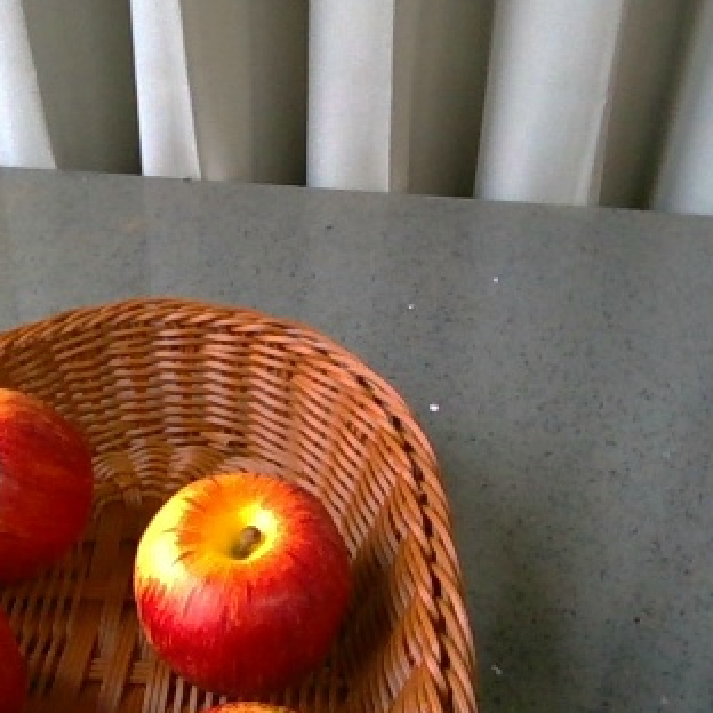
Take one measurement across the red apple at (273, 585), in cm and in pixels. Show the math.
True size ≈ 7.1 cm
Edge pixels: (133, 585), (350, 585)
Apparent size = 350 - 133 = 217 px
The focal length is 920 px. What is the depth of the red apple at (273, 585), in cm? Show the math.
Depth = focal length * true size / apparent size = 920 * 7.1 / 217 = 30.1 cm
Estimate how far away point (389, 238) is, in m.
0.638
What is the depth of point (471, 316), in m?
0.552
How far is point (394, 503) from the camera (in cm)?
34.0
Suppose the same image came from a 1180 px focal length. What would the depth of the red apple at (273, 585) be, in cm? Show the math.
Depth = focal length * true size / apparent size = 1180 * 7.1 / 217 = 38.6 cm
